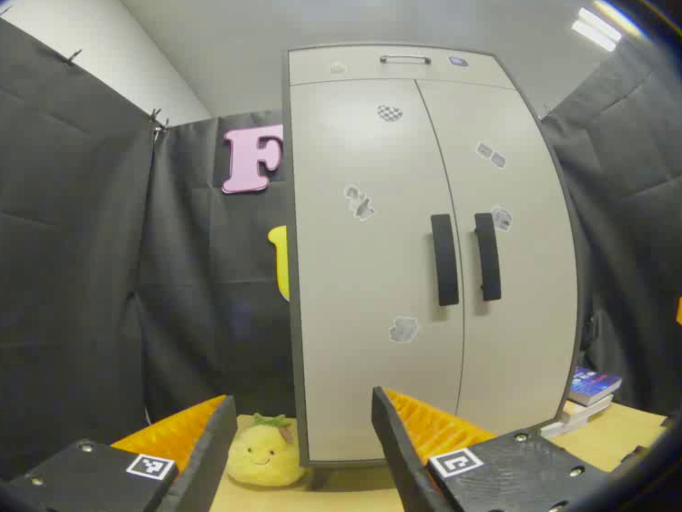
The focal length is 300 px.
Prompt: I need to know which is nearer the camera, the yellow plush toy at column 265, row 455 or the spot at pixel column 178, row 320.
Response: yellow plush toy at column 265, row 455

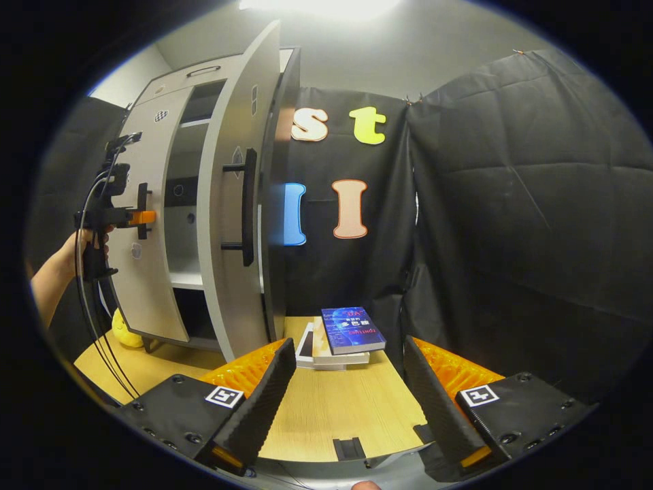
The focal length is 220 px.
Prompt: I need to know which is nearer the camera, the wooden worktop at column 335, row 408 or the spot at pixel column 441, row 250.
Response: wooden worktop at column 335, row 408

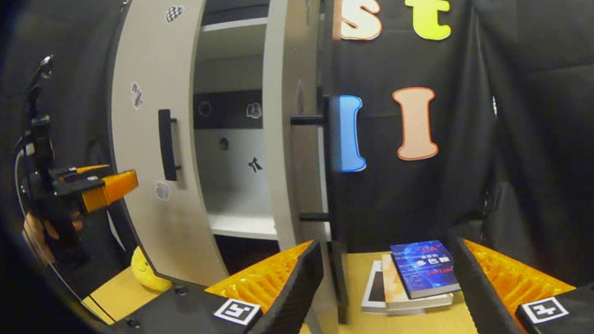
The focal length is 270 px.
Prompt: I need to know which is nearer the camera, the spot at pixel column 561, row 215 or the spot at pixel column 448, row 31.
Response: spot at pixel column 561, row 215

